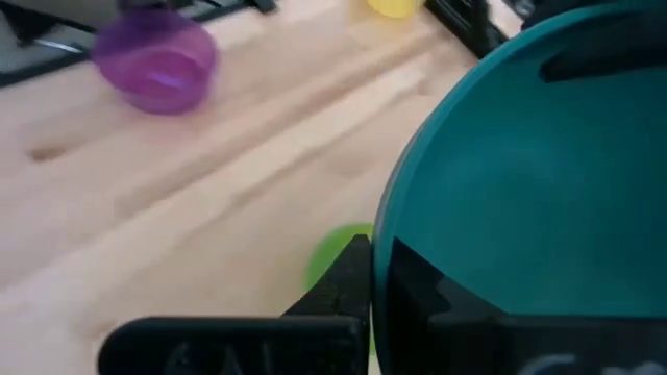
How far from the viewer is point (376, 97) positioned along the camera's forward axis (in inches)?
18.64

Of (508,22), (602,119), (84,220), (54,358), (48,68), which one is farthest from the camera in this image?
(508,22)

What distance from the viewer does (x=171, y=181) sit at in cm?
34.4

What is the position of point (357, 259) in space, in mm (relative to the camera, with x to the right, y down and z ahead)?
(6, 17, 84)

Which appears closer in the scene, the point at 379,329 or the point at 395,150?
the point at 379,329

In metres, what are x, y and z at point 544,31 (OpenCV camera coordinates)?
(0.056, -0.042, 0.089)

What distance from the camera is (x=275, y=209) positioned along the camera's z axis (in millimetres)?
364

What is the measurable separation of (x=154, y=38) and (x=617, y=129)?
1.390 ft

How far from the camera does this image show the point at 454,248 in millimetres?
129

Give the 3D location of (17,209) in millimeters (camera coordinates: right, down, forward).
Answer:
(-277, 16, 295)

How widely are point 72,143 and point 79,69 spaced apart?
9.3cm

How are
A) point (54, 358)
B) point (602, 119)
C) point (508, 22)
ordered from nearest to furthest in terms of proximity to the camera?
point (602, 119)
point (54, 358)
point (508, 22)

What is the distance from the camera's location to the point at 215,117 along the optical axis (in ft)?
1.273

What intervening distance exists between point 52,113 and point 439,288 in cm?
41.6

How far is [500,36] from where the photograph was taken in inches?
22.90

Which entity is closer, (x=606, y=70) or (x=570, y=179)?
(x=606, y=70)

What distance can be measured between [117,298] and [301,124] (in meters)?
0.263

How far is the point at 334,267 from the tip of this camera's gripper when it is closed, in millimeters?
31

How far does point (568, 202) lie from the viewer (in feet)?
0.460

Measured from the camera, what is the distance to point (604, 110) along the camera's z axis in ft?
0.417

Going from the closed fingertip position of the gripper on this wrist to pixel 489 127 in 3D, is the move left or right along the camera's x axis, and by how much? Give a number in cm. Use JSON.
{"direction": "right", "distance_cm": 4.5}

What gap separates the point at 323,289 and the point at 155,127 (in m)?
0.360

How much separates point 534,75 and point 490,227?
5.8 centimetres

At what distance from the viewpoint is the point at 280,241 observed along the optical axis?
35.2cm

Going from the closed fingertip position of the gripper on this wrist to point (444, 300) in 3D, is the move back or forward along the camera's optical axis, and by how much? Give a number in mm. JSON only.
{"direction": "back", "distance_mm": 45}

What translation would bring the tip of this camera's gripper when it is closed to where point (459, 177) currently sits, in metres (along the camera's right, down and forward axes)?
(0.036, -0.024, 0.014)

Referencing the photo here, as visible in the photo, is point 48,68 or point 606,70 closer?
point 606,70
